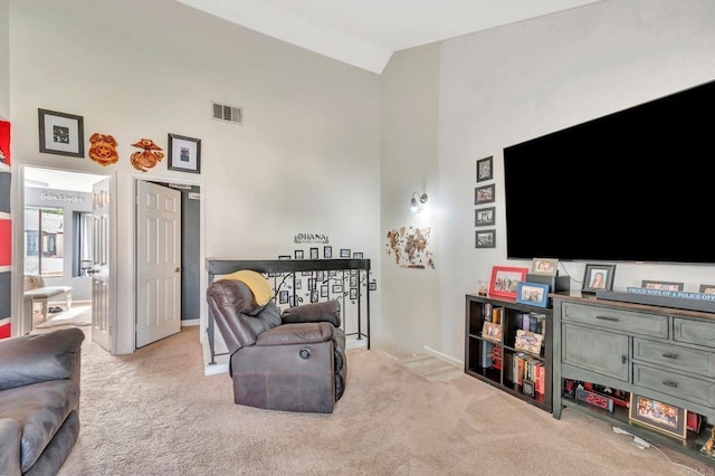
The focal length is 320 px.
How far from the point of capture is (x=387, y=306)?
16.1 ft

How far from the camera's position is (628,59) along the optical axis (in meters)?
2.22

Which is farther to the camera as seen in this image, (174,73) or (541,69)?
(174,73)

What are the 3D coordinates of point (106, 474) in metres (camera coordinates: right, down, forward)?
(-1.30, 1.22, 1.64)

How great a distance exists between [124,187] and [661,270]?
4874 mm

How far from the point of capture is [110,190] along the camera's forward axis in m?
3.49

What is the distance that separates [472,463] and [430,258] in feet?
7.92

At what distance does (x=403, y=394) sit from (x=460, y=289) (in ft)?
4.55

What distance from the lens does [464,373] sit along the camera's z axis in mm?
3018

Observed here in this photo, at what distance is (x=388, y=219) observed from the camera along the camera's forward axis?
4895mm

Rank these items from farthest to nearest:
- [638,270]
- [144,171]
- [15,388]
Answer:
[144,171]
[638,270]
[15,388]

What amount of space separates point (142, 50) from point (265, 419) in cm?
405

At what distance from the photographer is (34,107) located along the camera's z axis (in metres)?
3.11

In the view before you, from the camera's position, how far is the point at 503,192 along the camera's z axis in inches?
120

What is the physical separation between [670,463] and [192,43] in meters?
5.57

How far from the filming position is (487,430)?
205cm

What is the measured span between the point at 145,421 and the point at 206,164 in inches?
110

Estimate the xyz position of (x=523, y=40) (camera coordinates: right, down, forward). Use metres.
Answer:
(1.52, -1.81, 2.90)

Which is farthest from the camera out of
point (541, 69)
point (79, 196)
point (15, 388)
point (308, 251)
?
point (79, 196)

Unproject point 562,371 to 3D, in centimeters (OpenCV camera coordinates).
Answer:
(142, 93, 220)

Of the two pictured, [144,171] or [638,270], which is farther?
[144,171]

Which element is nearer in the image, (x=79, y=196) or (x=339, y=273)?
(x=339, y=273)

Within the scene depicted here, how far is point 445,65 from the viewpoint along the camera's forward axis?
3.74 m
